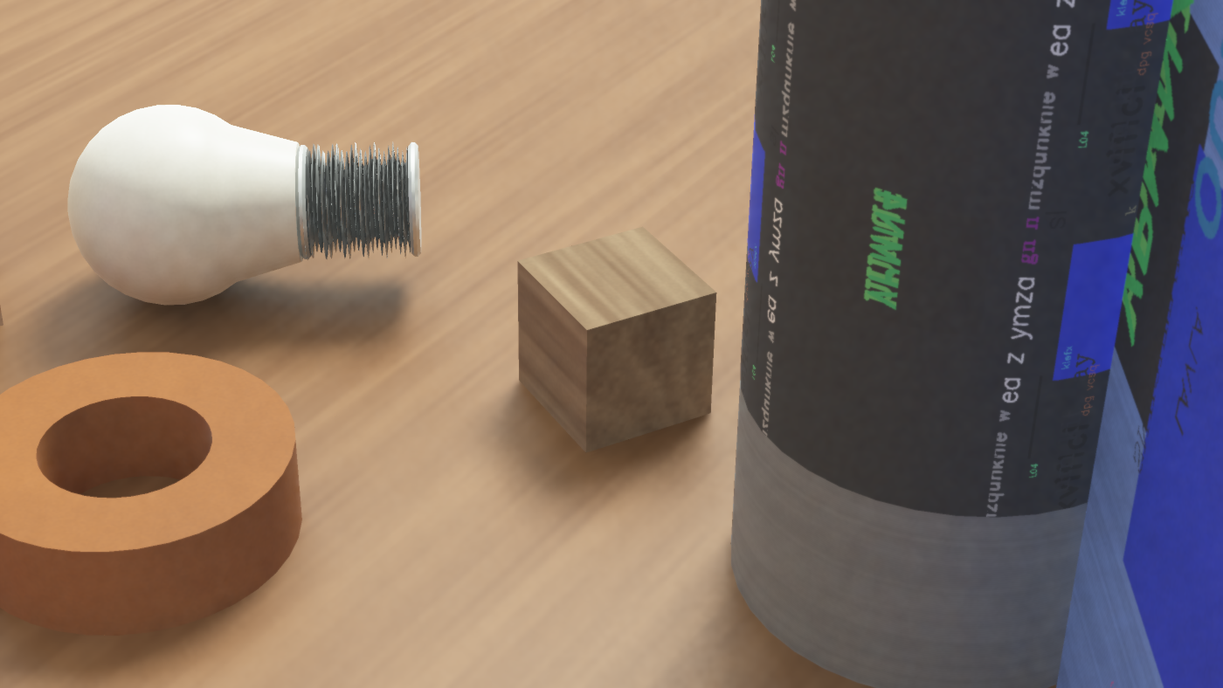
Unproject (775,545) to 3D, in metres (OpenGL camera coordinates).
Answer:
(0.029, -0.035, -0.376)

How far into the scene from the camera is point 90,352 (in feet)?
1.51

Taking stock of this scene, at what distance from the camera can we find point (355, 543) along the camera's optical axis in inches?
15.99

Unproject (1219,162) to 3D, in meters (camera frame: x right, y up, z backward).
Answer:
(0.076, 0.023, -0.271)

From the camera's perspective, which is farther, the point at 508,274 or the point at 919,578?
the point at 508,274

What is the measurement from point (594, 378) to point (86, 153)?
0.404 ft

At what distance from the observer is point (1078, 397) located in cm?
34.0

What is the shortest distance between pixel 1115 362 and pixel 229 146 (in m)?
0.21

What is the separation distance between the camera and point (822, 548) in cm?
36.6

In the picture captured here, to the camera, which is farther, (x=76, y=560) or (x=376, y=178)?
(x=376, y=178)

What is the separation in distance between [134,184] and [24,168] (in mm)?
91

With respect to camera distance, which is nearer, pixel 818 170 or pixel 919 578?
pixel 818 170

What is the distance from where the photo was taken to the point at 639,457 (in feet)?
1.41

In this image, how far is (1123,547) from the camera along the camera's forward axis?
0.32 m

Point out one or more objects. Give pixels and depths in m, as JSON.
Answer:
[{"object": "bulb", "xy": [226, 203], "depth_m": 0.452}]

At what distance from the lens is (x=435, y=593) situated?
39.4 cm

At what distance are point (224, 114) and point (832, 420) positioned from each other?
0.825 feet

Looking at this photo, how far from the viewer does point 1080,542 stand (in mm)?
359
